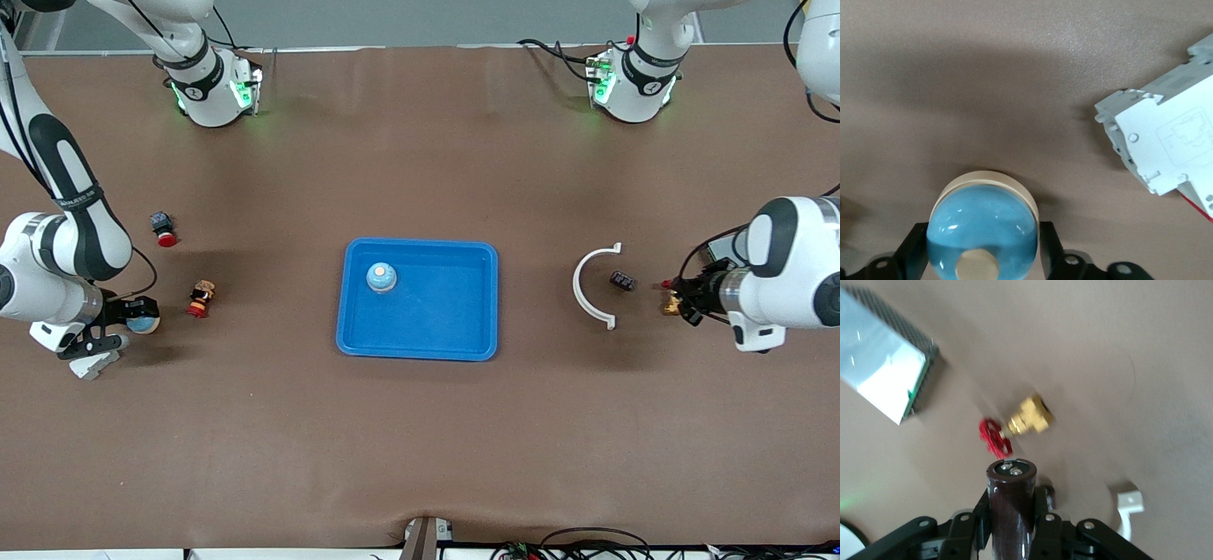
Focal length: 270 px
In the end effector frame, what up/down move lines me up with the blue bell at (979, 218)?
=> 1.0 in up in the wrist view.
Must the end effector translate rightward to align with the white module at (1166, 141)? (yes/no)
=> Yes.
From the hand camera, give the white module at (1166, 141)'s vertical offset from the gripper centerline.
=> Offset is 2.5 in up.
